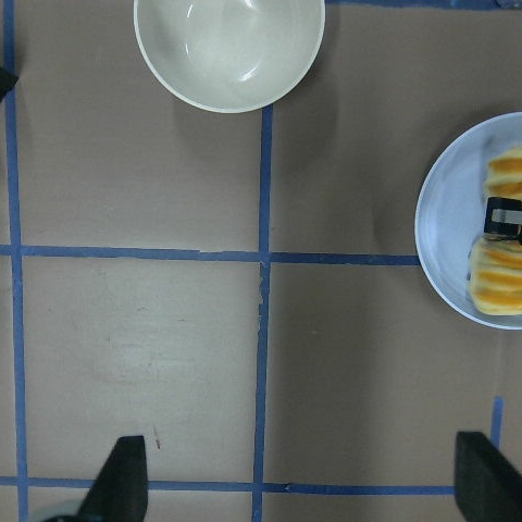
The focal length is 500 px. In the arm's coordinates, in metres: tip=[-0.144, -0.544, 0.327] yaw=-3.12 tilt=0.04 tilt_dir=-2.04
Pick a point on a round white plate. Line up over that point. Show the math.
Round white plate: at (449, 214)
Spot straight below the gripper: (268, 294)
Gap right in the picture ≈ 0.175 m
Gap up in the picture ≈ 0.073 m
Picture right, in the arm's axes = (cos(yaw), sin(yaw)) = (cos(-3.12), sin(-3.12)) = (-1.000, -0.022)
Picture up, in the arm's axes = (-sin(yaw), cos(yaw)) = (0.022, -1.000)
Move = gap right × picture right + gap up × picture up = 0.175 × (-1.000, -0.022) + 0.073 × (0.022, -1.000) = (-0.173, -0.077) m
New position = tip + move = (-0.144, -0.544) + (-0.173, -0.077) = (-0.317, -0.621) m
Distance to move = √((-0.173)² + (-0.077)²) = 0.189 m
Lined up before moving (within 0.02 m)? 0.189 ≥ 0.02, so no
